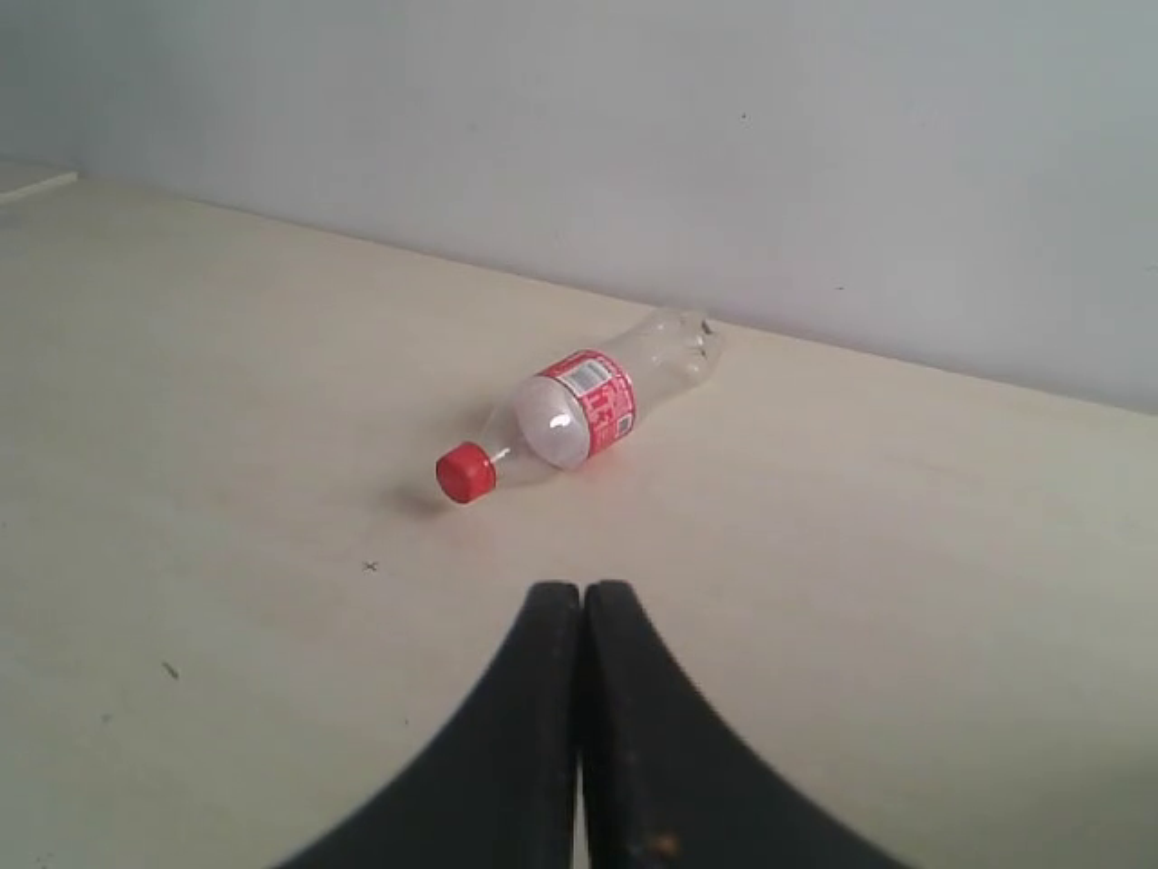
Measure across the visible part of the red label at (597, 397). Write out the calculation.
Real size ≈ 5.9 cm
Edge pixels: (573, 355), (620, 437)
Size in the image = sqrt((620 - 573)^2 + (437 - 355)^2) = 95 px
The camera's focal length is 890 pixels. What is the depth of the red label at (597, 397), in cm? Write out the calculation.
Depth = focal length * real size / size in the image = 890 * 5.9 / 95 = 55.3 cm
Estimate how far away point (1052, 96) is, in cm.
58.5
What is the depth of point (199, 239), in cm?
85.6
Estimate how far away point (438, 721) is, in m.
0.399
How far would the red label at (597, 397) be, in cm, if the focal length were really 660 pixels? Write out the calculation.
Depth = focal length * real size / size in the image = 660 * 5.9 / 95 = 41.0 cm
